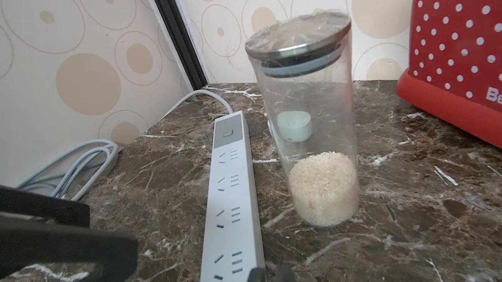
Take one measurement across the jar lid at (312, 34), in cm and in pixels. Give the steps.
Actual size ~ 6.3 cm
Edges: (245, 48), (350, 27)
Size in pixels = sqrt((350 - 245)**2 + (48 - 27)**2) = 107 px
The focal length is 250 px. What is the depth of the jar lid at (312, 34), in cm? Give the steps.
Distance = focal length * actual size / size in pixels = 250 * 6.3 / 107 = 14.7 cm
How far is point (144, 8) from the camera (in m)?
0.536
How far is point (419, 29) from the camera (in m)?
0.270
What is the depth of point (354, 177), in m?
0.204
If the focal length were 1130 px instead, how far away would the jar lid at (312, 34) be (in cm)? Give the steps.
Distance = focal length * actual size / size in pixels = 1130 * 6.3 / 107 = 66.5 cm
